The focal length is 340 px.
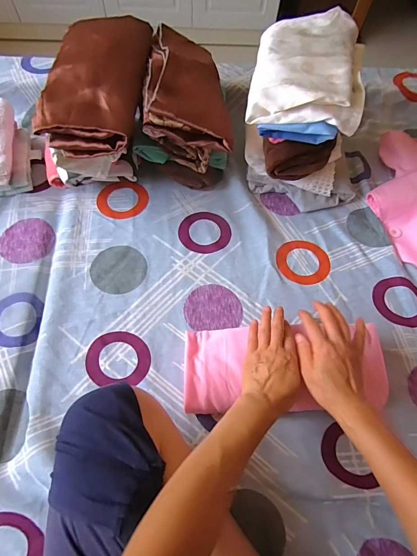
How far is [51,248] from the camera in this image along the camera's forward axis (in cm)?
59.7

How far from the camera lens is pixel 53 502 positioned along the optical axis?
32.7cm

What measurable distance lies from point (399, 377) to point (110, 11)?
1.596 meters

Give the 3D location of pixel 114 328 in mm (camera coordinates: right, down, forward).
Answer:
(-148, 80, 532)

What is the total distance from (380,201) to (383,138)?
16.9 centimetres

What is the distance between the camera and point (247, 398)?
1.288 feet

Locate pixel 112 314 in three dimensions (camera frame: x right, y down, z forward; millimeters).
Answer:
(-155, 59, 542)

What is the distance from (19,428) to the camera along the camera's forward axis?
473mm

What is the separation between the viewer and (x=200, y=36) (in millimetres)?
1391

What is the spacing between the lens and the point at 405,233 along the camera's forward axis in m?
0.631

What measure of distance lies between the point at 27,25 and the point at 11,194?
46.99 inches

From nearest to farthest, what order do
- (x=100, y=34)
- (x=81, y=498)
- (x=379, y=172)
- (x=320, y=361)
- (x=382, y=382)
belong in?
1. (x=81, y=498)
2. (x=320, y=361)
3. (x=382, y=382)
4. (x=100, y=34)
5. (x=379, y=172)

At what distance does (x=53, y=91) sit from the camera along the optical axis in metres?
0.512

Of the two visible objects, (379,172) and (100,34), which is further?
(379,172)

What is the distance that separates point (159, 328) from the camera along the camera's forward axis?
537 millimetres

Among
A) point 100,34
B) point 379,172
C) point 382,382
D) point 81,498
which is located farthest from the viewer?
point 379,172

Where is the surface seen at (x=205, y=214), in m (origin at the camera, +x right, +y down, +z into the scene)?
(-0.006, -0.120, 0.639)

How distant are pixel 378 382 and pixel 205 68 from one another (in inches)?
22.92

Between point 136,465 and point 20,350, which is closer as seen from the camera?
point 136,465

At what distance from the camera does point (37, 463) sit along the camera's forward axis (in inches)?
17.46

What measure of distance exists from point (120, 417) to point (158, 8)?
1555 millimetres

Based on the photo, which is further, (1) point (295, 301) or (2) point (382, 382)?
(1) point (295, 301)

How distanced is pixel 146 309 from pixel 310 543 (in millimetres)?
384
